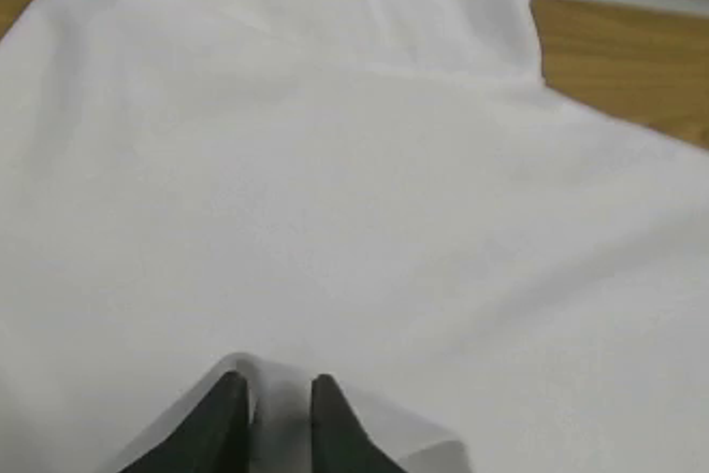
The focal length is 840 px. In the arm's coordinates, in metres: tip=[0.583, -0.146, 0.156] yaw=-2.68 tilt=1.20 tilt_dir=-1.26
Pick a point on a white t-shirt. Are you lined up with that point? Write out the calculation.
White t-shirt: pixel (327, 190)
Where the gripper would land if lowered vertically: (146, 459)
Gap right in the image ≈ 0.060 m
Gap up in the image ≈ 0.098 m
Image right, in the arm's axes = (cos(yaw), sin(yaw)) = (cos(-2.68), sin(-2.68)) = (-0.895, -0.445)
Image up, in the arm's axes = (-sin(yaw), cos(yaw)) = (0.445, -0.895)
Move = gap right × image right + gap up × image up = 0.060 × (-0.895, -0.445) + 0.098 × (0.445, -0.895) = (-0.010, -0.114) m
Goal = tip + move = (0.583, -0.146) + (-0.010, -0.114) = (0.573, -0.260) m
Distance to move = √((-0.010)² + (-0.114)²) = 0.114 m
Lined up (within 0.02 m)? 0.114 ≥ 0.02, so no
